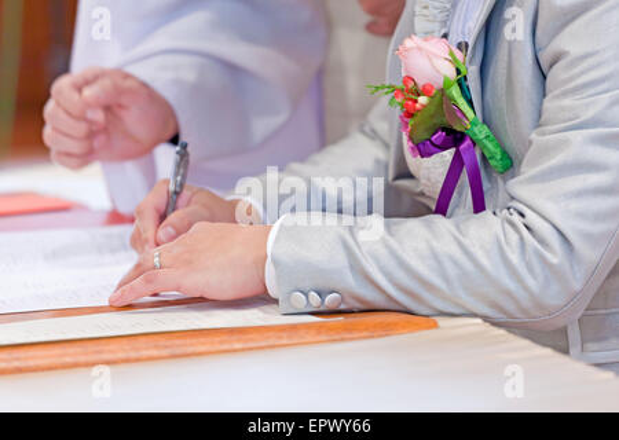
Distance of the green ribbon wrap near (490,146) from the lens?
About 4.3 feet
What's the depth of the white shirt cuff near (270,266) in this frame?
About 4.1 feet
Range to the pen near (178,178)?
About 5.1 feet
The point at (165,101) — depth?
About 6.3 feet
